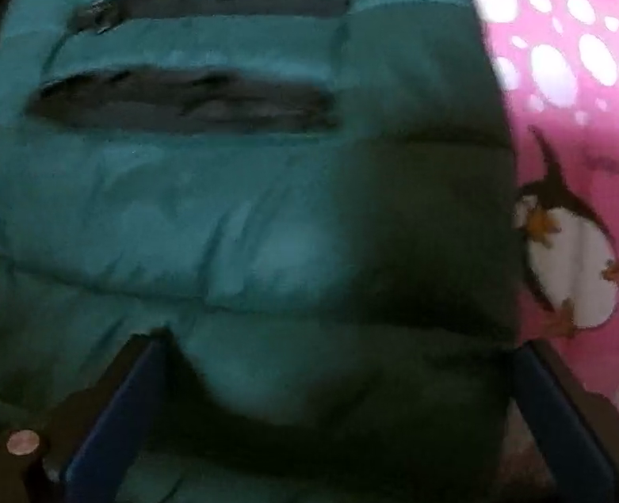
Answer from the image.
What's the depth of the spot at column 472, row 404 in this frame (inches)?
3.9 inches
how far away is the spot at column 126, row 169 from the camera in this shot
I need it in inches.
5.2 inches
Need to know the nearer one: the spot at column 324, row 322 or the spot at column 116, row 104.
the spot at column 324, row 322
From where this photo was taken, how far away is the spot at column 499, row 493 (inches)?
4.4 inches
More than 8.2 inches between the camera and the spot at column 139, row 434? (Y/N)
N
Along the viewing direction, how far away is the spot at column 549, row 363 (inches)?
3.6 inches
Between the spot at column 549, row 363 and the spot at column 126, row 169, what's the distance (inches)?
4.8 inches
